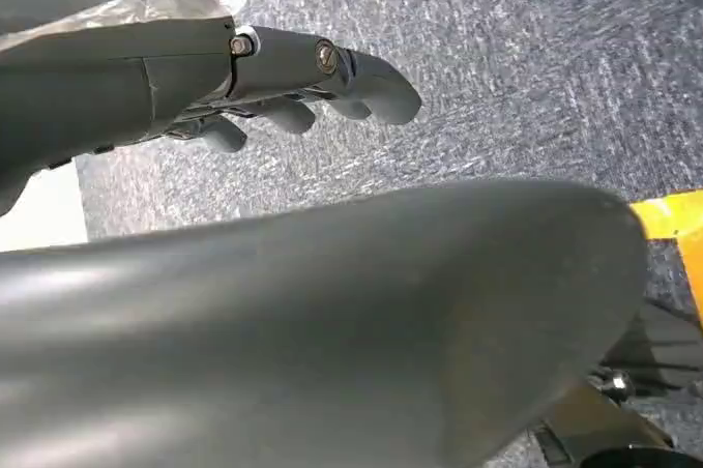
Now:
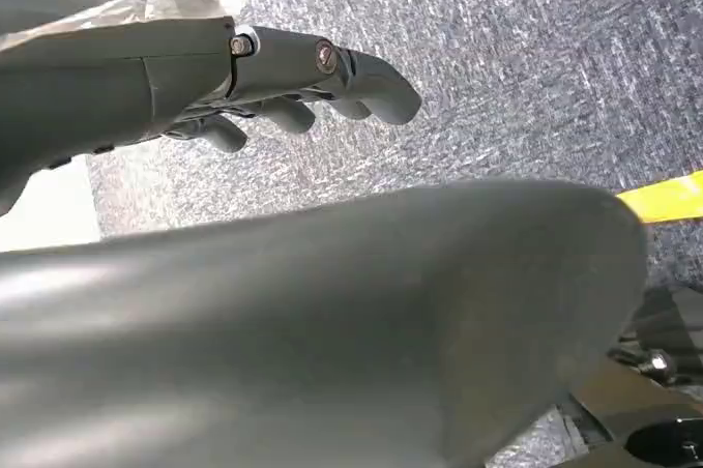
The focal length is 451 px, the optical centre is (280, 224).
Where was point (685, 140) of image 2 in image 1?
[662, 164]
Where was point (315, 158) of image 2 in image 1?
[304, 154]
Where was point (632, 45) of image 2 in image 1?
[618, 67]
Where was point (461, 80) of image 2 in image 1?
[452, 87]
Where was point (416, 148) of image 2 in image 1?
[405, 152]
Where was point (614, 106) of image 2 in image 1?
[598, 125]
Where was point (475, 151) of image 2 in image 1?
[462, 159]
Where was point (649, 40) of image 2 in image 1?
[635, 64]
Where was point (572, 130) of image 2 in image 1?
[556, 146]
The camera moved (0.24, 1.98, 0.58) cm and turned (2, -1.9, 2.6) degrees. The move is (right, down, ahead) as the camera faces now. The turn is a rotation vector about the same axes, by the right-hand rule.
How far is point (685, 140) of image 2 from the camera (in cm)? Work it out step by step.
Match in image 1: (662, 164)
Lens distortion: small
Corrected for the turn = (662, 164) rotated by (-2, 1.9, -2.6) degrees = (684, 160)
Parallax in y = 160 - 140 = 20 px
Pixels from centre = 160 - 224 = -64 px
Depth = (focal length × move down - pixels from centre × move ahead) / parallax = (451 × 1.98 - (-64) × 0.58) / 20 = (892.98 - (-37.12)) / 20 = 930.1 / 20 = 46.5 cm
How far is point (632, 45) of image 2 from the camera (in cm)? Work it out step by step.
Match in image 1: (618, 67)
Lens distortion: small
Corrected for the turn = (618, 67) rotated by (-2, 1.9, -2.6) degrees = (630, 65)
Parallax in y = 65 - 45 = 20 px
Pixels from centre = 65 - 224 = -159 px
Depth = (focal length × move down - pixels from centre × move ahead) / parallax = (451 × 1.98 - (-159) × 0.58) / 20 = (892.98 - (-92.22)) / 20 = 985.2 / 20 = 49.3 cm
